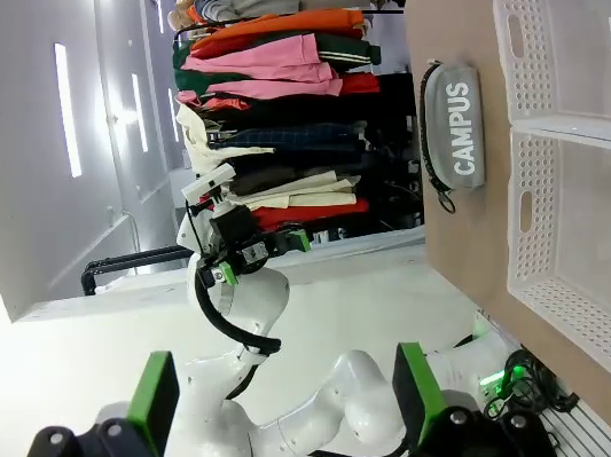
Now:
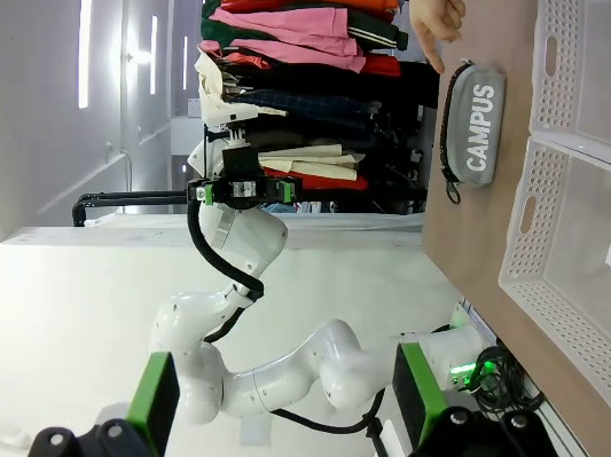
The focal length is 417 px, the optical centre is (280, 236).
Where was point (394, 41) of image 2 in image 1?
[367, 57]
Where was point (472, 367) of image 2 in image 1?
[502, 374]
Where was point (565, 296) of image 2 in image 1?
[581, 289]
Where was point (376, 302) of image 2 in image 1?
[399, 322]
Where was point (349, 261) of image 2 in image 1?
[363, 286]
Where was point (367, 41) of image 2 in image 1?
[340, 62]
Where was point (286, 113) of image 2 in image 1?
[273, 150]
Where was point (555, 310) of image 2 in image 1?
[572, 308]
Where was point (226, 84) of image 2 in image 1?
[209, 131]
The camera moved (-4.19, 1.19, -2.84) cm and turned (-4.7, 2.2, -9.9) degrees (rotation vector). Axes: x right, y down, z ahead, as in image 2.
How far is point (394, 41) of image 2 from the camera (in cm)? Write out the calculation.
Match in image 1: (367, 57)
Lens distortion: too large to triangulate
Depth ≈ 160.5 cm
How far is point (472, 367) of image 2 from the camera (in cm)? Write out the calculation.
Match in image 1: (502, 374)
Lens distortion: too large to triangulate
Depth ≈ 85.1 cm
